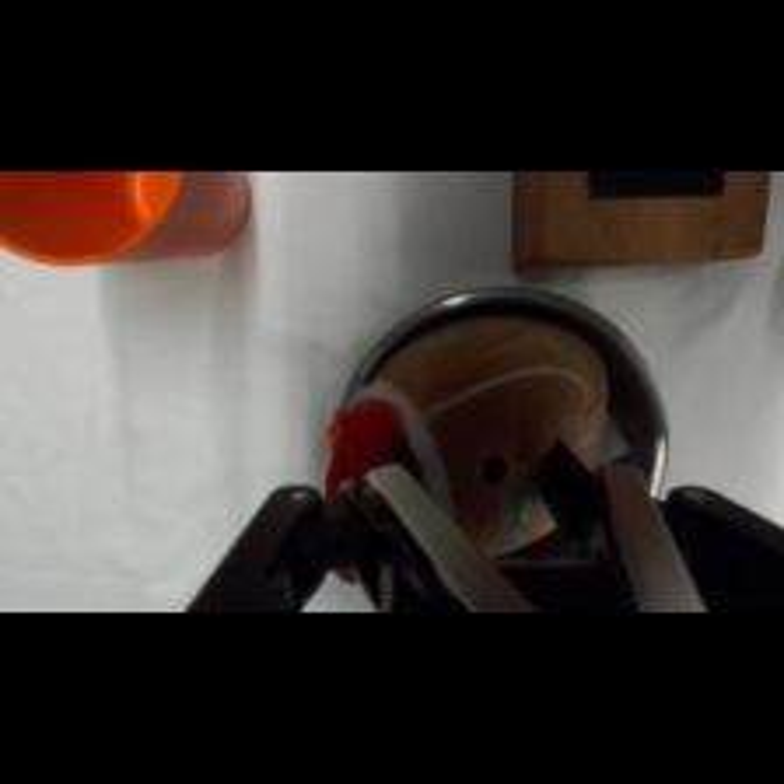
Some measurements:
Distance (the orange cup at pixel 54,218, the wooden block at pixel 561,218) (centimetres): 19.2
